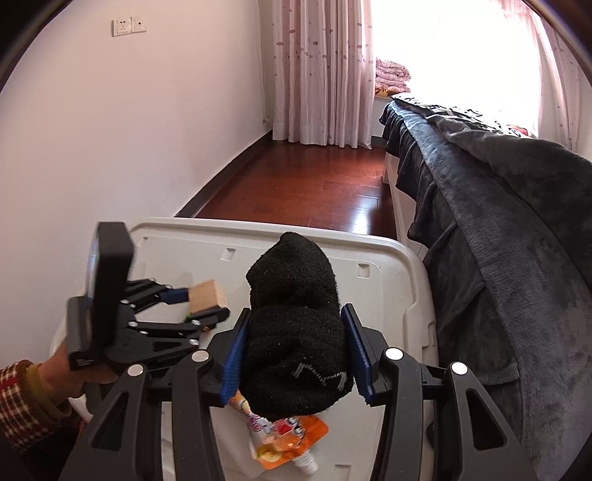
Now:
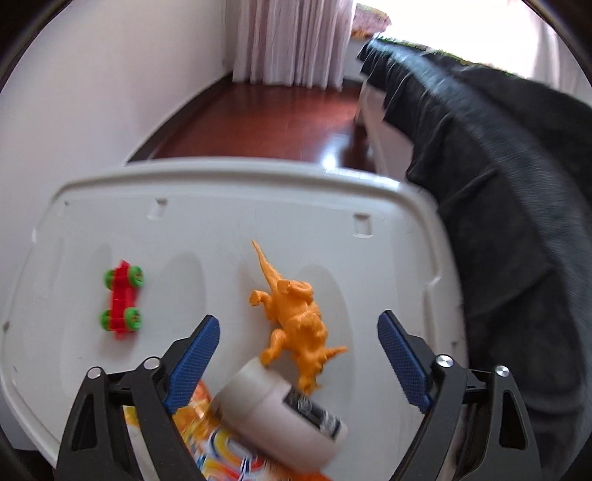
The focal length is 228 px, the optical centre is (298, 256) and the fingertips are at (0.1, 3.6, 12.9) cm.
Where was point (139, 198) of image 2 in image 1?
[212, 245]
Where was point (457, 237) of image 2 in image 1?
[437, 277]
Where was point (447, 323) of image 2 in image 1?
[419, 334]
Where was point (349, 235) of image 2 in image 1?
[353, 277]
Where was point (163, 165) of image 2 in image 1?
[228, 223]
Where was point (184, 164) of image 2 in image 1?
[245, 225]
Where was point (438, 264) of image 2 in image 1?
[416, 294]
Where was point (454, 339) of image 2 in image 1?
[425, 345]
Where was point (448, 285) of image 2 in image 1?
[422, 308]
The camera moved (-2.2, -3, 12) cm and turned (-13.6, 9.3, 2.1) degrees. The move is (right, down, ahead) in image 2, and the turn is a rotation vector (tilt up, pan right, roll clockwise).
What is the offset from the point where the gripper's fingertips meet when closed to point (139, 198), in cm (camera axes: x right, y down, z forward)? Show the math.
Same point in image 1: (212, 245)
Lens distortion: too large to triangulate
Estimated depth ≈ 22.2 cm
Right of the camera ≈ -19.4 cm
Down from the camera ≈ -7.1 cm
Offset = (right, down, depth) - fingertips = (-19.4, -7.1, 22.2) - (0.1, 3.6, 12.9) = (-19.5, -10.7, 9.3) cm
Would closing now pinch that exact spot? no
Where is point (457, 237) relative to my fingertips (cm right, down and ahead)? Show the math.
Same point in image 1: (437, 277)
Lens distortion: too large to triangulate
Estimated depth ≈ 21.3 cm
Right of the camera ≈ 18.2 cm
Down from the camera ≈ -2.1 cm
Offset = (right, down, depth) - fingertips = (18.2, -2.1, 21.3) - (0.1, 3.6, 12.9) = (18.1, -5.7, 8.4) cm
Would closing now pinch that exact spot? no
